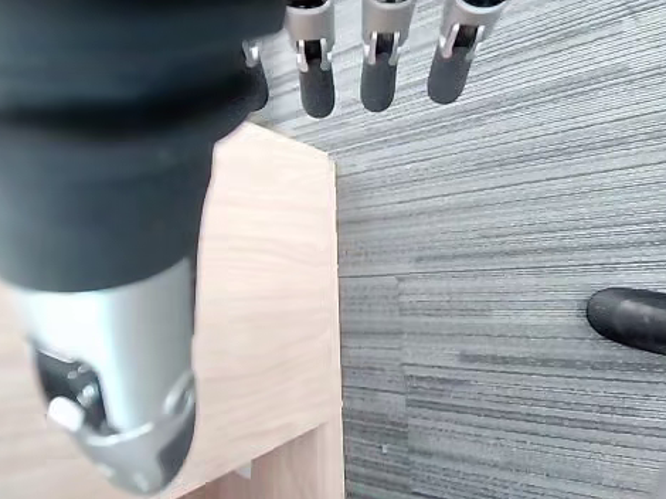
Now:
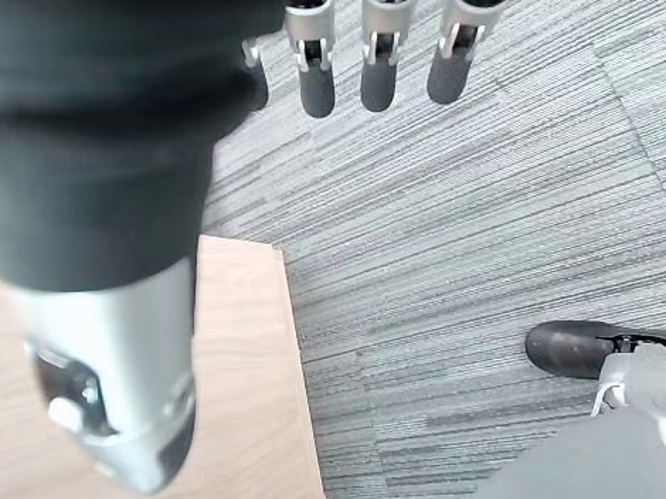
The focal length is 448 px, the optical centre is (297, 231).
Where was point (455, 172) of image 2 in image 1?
[550, 105]
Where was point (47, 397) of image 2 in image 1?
on the gripper
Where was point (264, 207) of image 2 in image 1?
hidden
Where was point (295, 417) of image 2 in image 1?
[325, 327]
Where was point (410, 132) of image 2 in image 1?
[505, 52]
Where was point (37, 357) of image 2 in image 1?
on the gripper
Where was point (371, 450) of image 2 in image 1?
[396, 370]
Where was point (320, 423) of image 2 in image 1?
[348, 336]
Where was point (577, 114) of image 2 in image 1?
out of view
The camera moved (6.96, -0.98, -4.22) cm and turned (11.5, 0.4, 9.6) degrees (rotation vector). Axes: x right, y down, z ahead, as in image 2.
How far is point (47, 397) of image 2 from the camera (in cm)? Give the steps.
Match in image 1: it moves with the camera, so can't triangulate
Depth ≈ 7.8 cm
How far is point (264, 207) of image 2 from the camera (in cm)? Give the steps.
Match in image 1: hidden, so can't triangulate
Depth ≈ 79.5 cm
